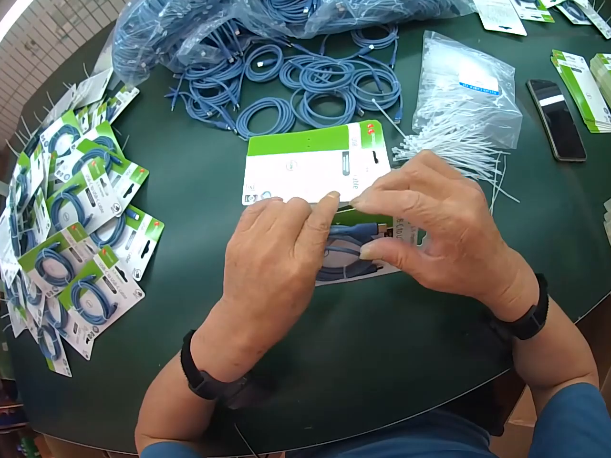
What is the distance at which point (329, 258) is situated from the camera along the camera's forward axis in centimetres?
30.6

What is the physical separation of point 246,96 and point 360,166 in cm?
24.2

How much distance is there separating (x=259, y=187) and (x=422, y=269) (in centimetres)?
23.0

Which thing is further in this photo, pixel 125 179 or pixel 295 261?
pixel 125 179

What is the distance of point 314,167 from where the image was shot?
0.360 m

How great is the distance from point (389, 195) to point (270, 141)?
0.749 ft

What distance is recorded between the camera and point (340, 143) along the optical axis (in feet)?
1.183

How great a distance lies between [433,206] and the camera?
186 mm

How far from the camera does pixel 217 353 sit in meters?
0.236

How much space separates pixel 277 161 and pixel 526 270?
317 millimetres

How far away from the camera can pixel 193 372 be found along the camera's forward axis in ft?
0.796

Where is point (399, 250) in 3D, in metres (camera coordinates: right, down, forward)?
(0.072, 0.017, 0.217)

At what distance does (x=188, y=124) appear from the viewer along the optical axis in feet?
1.578

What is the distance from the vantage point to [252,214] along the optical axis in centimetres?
25.2

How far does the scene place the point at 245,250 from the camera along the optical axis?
229 millimetres

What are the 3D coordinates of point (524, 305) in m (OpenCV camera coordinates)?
(0.193, 0.072, 0.202)

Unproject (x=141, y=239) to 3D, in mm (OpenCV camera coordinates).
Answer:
(-259, 18, 411)

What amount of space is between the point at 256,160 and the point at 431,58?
0.321 meters

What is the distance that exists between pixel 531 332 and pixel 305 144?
0.345m
